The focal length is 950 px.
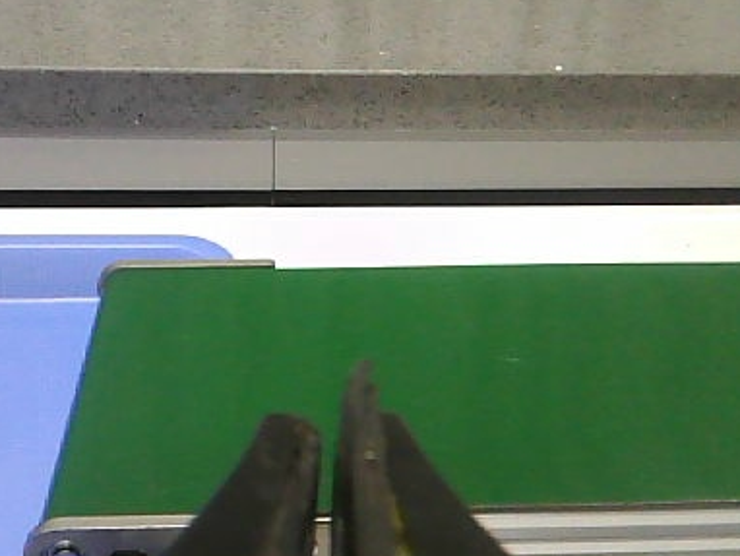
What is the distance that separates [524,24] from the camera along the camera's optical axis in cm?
65.9

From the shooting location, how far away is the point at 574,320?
41.2 centimetres

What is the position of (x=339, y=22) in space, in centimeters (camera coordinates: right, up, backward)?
(-2.1, 17.7, -65.2)

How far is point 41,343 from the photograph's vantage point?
19.21 inches

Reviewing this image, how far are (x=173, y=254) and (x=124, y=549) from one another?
0.764 ft

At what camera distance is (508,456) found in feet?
1.12

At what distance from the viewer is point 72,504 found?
1.031 ft

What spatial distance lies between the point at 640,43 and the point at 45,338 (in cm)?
41.7

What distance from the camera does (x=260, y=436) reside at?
10.8 cm

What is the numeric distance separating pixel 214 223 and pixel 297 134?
0.255 feet

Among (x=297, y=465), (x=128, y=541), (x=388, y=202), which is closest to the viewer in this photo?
(x=297, y=465)

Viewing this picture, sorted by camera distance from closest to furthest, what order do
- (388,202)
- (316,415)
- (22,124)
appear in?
(316,415)
(22,124)
(388,202)

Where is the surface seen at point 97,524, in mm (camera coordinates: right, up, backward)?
(-88, -79, -307)

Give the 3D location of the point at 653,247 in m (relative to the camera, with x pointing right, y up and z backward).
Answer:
(0.176, 0.019, -0.598)

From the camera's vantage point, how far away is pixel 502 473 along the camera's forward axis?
334 mm

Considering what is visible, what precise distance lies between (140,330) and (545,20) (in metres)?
0.41

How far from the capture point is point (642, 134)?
61.3 cm

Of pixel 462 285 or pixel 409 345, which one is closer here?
pixel 409 345

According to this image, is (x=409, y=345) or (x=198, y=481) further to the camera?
(x=409, y=345)

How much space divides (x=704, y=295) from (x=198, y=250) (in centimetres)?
26.0

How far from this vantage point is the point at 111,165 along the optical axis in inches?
23.84

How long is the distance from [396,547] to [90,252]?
0.46m

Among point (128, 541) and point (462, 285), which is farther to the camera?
point (462, 285)
